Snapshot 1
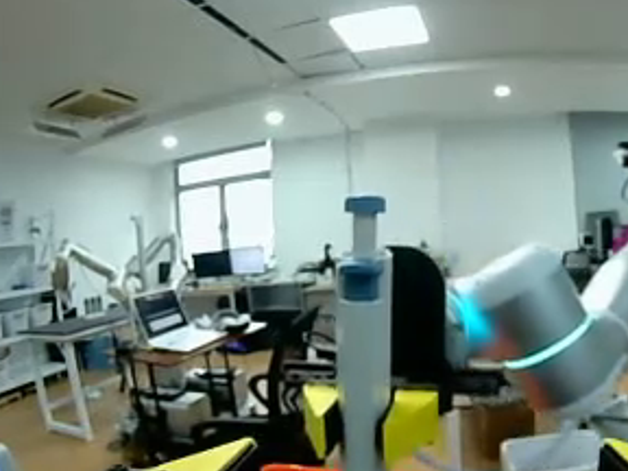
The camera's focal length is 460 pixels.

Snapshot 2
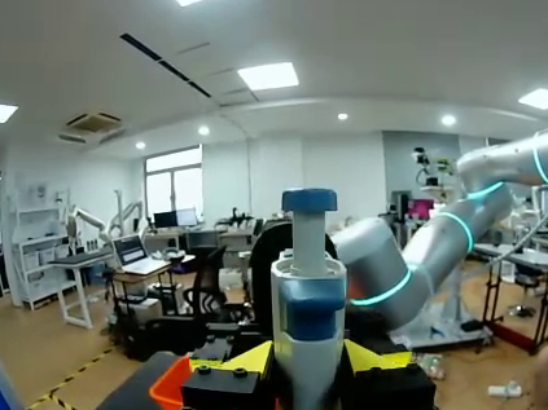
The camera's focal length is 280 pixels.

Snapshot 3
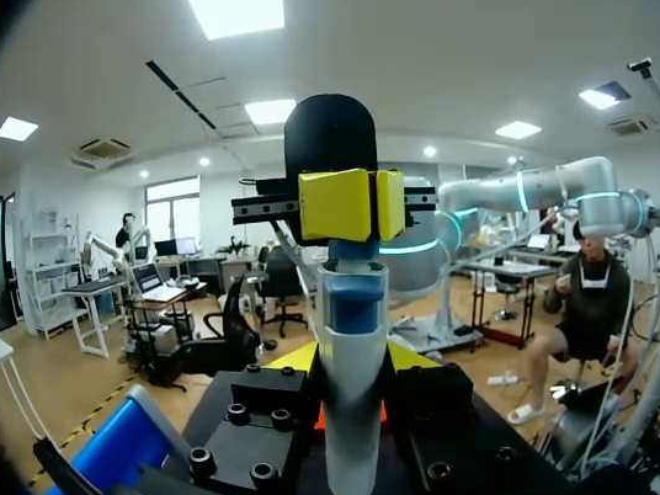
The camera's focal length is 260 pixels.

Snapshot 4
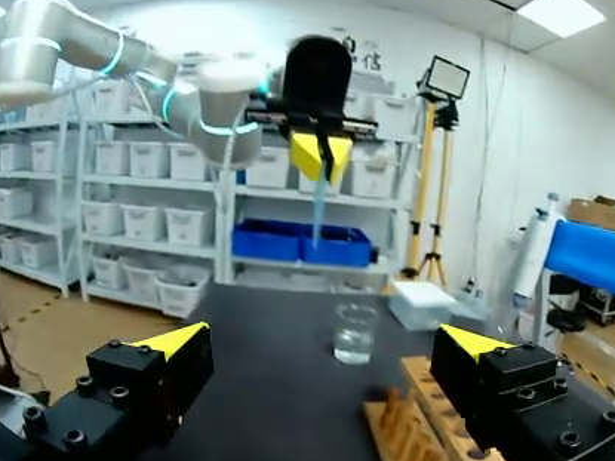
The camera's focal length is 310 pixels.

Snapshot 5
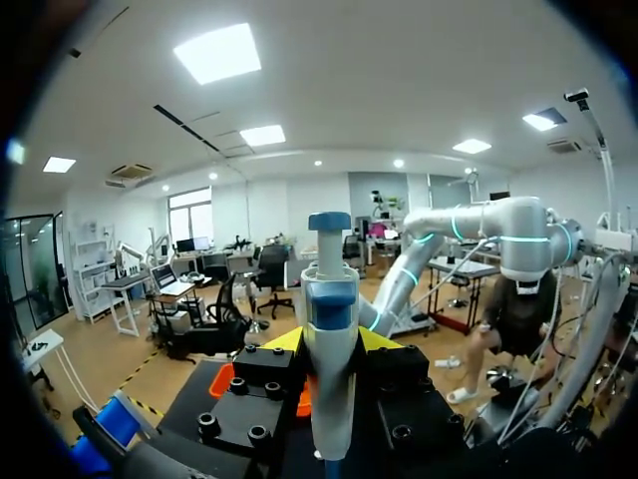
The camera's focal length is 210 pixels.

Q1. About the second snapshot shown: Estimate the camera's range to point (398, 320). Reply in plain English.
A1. 0.33m, roughly.

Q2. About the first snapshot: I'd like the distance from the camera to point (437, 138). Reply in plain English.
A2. It's roughly 5.16m from the lens.

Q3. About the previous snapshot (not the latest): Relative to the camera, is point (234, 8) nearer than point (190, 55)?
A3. no

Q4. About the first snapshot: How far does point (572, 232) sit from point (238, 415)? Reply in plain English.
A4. Approximately 4.09m.

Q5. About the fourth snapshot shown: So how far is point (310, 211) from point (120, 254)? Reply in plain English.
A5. ~1.59m

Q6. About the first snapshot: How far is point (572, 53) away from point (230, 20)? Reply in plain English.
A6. 2.71m

